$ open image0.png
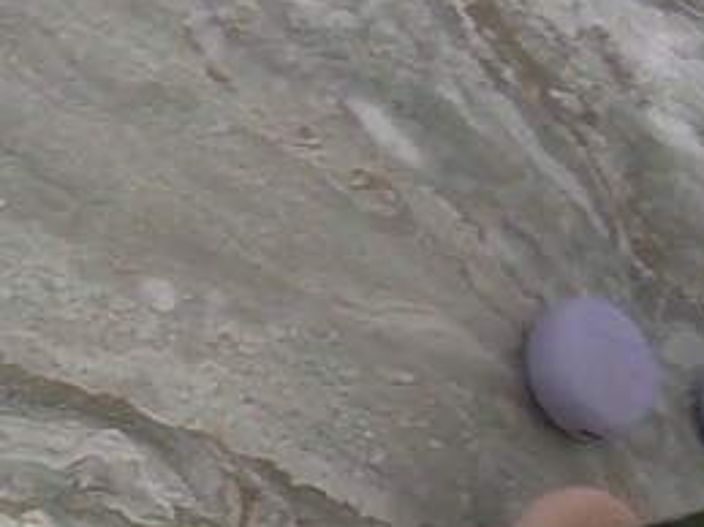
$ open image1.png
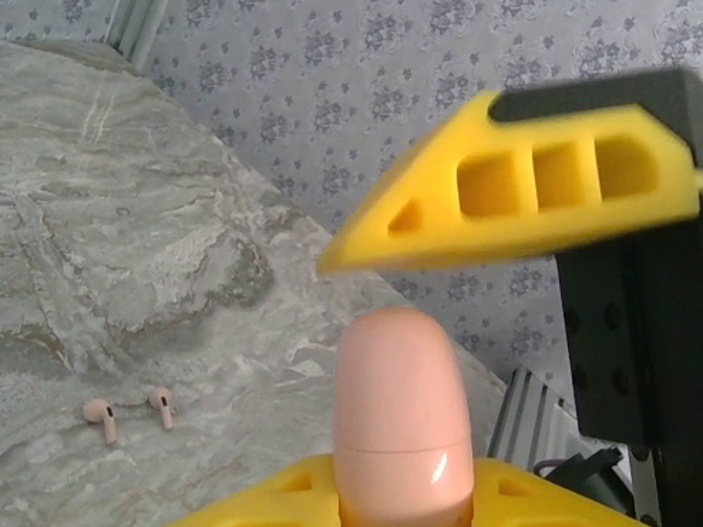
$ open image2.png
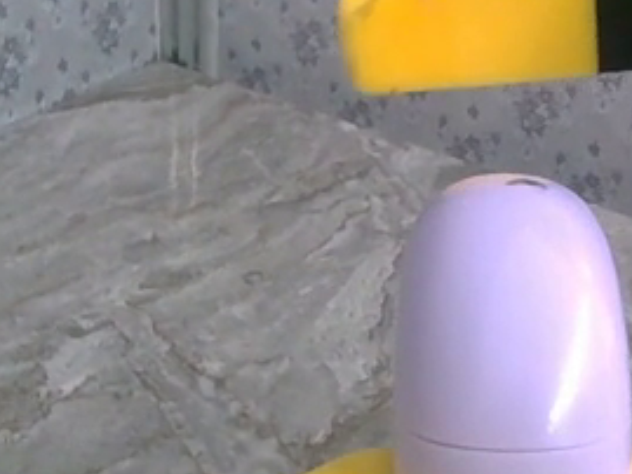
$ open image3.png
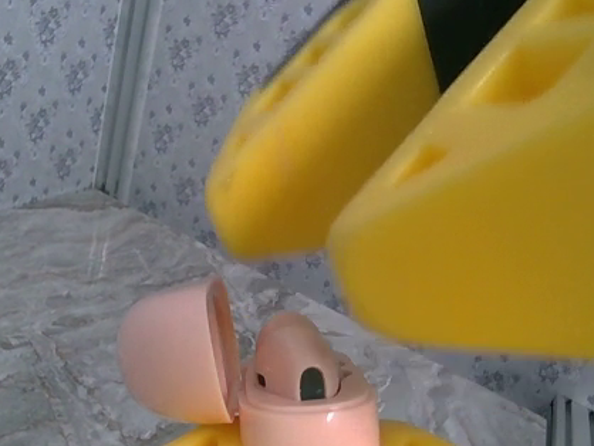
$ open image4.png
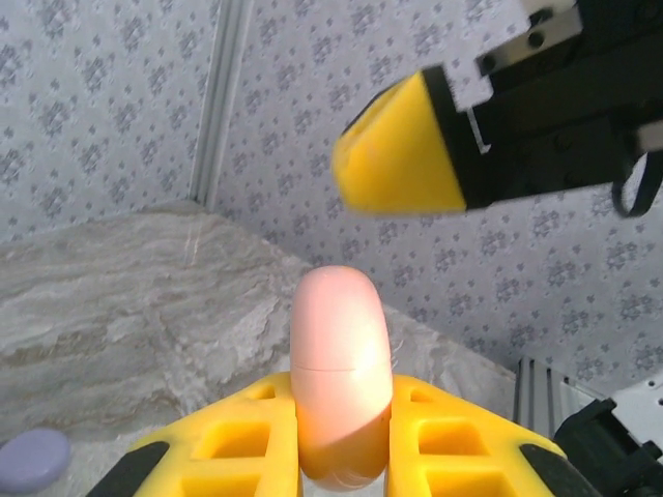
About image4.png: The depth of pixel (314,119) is 0.76m.
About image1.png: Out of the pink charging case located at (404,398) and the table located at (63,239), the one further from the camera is the table.
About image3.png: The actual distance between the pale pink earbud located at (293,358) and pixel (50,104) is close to 0.78m.
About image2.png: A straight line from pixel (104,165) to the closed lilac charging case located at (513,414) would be 0.68m long.
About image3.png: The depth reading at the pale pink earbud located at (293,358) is 0.08m.
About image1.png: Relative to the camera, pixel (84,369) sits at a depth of 0.41m.
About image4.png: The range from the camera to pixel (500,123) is 0.16m.
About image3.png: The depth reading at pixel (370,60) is 0.11m.
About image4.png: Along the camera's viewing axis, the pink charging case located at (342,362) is 0.07m out.
